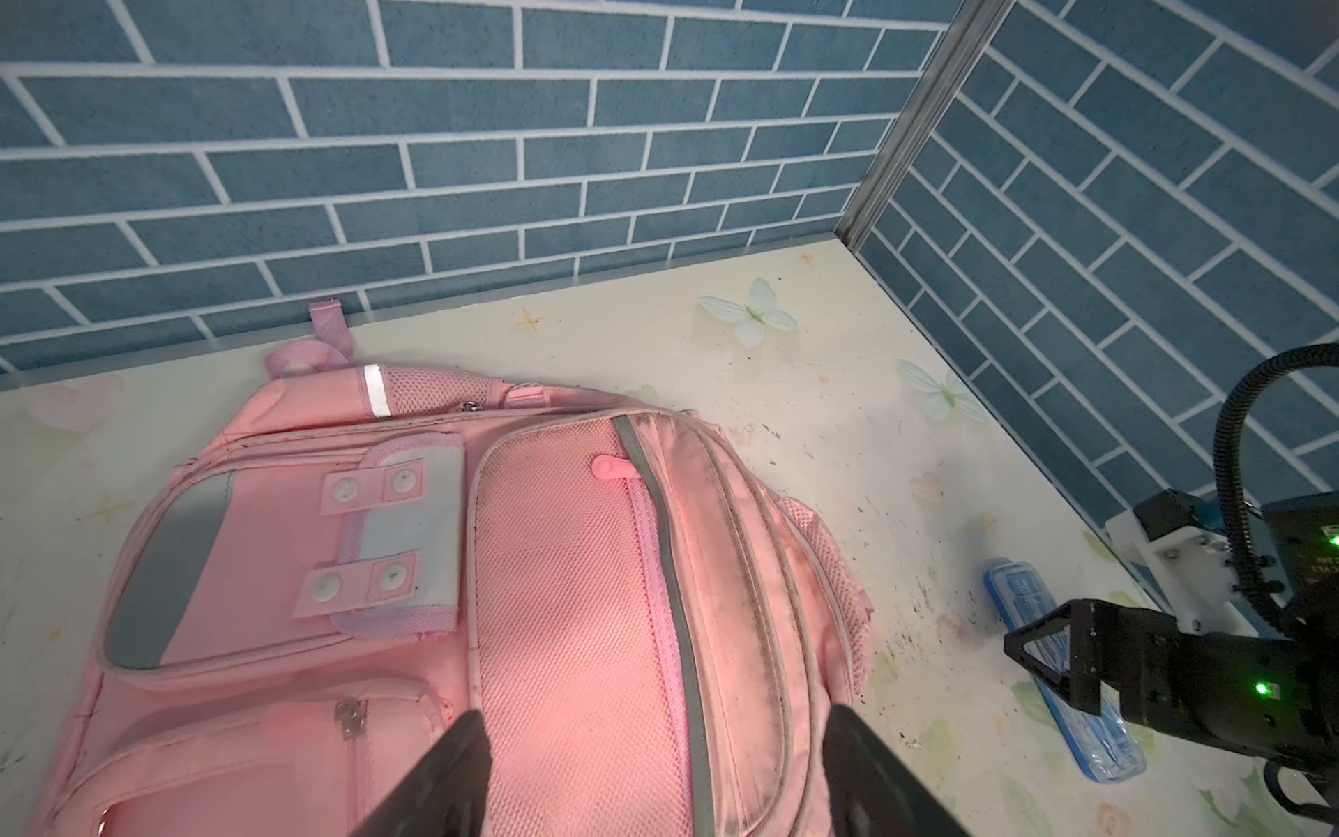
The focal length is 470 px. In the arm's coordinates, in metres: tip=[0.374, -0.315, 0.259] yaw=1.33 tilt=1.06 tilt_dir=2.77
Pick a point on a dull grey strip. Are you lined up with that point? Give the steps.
Dull grey strip: pixel (634, 455)
Spot straight below the gripper: (571, 759)
Offset right in the image ≈ 0.026 m
Offset up in the image ≈ 0.157 m
Image right, in the arm's axes = (cos(yaw), sin(yaw)) = (cos(1.33), sin(1.33)) = (0.238, 0.971)
Image up, in the arm's axes = (-sin(yaw), cos(yaw)) = (-0.971, 0.238)
Move = offset right × image right + offset up × image up = 0.026 × (0.238, 0.971) + 0.157 × (-0.971, 0.238) = (-0.146, 0.063) m
New position = tip + move = (0.374, -0.315) + (-0.146, 0.063) = (0.228, -0.252) m
Length of the move = √((-0.146)² + 0.063²) = 0.159 m
Lined up (within 0.02 m)? 0.159 ≥ 0.02, so no
